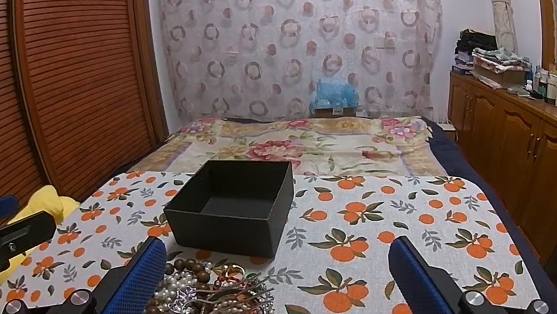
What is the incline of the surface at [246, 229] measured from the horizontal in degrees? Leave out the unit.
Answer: 90
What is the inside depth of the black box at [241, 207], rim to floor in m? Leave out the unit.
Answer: 0.05
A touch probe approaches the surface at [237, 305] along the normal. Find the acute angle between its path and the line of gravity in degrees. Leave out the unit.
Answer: 2
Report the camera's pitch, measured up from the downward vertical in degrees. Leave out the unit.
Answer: 64
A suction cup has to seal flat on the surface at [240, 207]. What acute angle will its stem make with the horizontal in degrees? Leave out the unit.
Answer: 89
